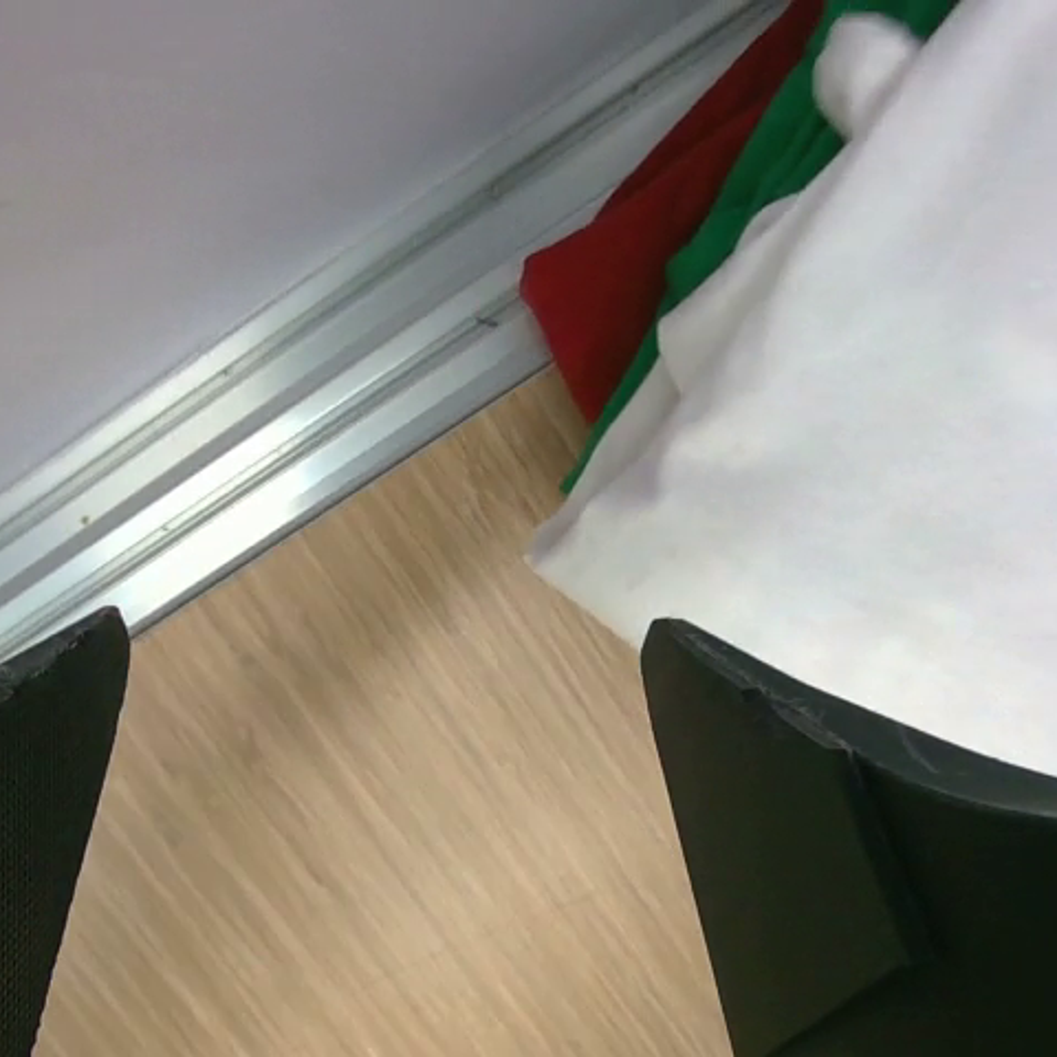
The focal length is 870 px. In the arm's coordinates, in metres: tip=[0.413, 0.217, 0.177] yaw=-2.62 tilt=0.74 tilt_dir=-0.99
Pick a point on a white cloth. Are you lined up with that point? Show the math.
White cloth: pixel (873, 494)
Spot straight below the gripper: (423, 518)
Offset right in the image ~ 0.126 m
Offset up in the image ~ 0.016 m
Image right, in the arm's axes = (cos(yaw), sin(yaw)) = (cos(-2.62), sin(-2.62)) = (-0.867, -0.498)
Image up, in the arm's axes = (-sin(yaw), cos(yaw)) = (0.498, -0.867)
Move = offset right * image right + offset up * image up = 0.126 * (-0.867, -0.498) + 0.016 * (0.498, -0.867) = (-0.101, -0.077) m
New position = tip + move = (0.413, 0.217) + (-0.101, -0.077) = (0.312, 0.140) m
Distance to move = sqrt((-0.101)**2 + (-0.077)**2) = 0.127 m
Lined up (within 0.02 m)? 0.127 >= 0.02, so no
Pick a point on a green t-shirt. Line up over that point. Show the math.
Green t-shirt: pixel (793, 142)
Spot straight below the gripper: (423, 518)
Offset right in the image ~ 0.110 m
Offset up in the image ~ 0.117 m
Image right, in the arm's axes = (cos(yaw), sin(yaw)) = (cos(-2.62), sin(-2.62)) = (-0.867, -0.498)
Image up, in the arm's axes = (-sin(yaw), cos(yaw)) = (0.498, -0.867)
Move = offset right * image right + offset up * image up = 0.110 * (-0.867, -0.498) + 0.117 * (0.498, -0.867) = (-0.037, -0.156) m
New position = tip + move = (0.413, 0.217) + (-0.037, -0.156) = (0.376, 0.061) m
Distance to move = sqrt((-0.037)**2 + (-0.156)**2) = 0.160 m
Lined up to begin with (within 0.02 m)? 0.160 >= 0.02, so no
